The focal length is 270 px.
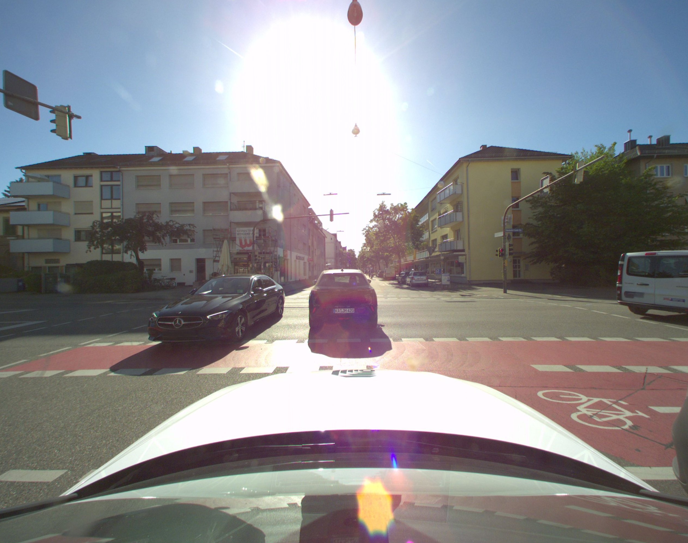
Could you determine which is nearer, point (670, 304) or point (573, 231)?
point (670, 304)

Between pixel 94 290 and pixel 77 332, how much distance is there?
17.1m

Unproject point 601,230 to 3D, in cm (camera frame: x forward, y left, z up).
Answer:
(1754, -1742, 277)

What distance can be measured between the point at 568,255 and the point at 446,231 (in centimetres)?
1315

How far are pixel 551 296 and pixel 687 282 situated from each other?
7.97 meters

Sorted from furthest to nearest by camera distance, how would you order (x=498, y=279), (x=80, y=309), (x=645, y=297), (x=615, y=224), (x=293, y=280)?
1. (x=293, y=280)
2. (x=498, y=279)
3. (x=615, y=224)
4. (x=80, y=309)
5. (x=645, y=297)

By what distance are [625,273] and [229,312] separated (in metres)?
11.2

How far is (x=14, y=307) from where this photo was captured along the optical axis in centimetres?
1339

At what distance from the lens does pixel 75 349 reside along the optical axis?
5.76 meters

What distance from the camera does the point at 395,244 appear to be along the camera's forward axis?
3517 centimetres

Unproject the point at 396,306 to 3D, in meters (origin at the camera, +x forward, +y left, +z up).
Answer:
(10.63, -2.10, -1.37)

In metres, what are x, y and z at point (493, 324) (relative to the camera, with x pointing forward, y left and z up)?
(6.96, -3.95, -1.38)

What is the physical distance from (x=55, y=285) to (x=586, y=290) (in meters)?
37.4

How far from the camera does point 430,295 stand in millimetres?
16493

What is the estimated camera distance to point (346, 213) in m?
19.2

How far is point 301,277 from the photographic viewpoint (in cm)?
3737

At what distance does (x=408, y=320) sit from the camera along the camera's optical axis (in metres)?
7.59

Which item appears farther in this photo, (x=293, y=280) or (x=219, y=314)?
(x=293, y=280)

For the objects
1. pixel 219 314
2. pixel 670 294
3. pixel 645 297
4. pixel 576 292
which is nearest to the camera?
pixel 219 314

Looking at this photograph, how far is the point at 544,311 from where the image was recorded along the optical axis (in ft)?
28.3

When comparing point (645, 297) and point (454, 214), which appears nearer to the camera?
point (645, 297)

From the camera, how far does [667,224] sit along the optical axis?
1693cm

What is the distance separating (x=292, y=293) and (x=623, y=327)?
680 inches
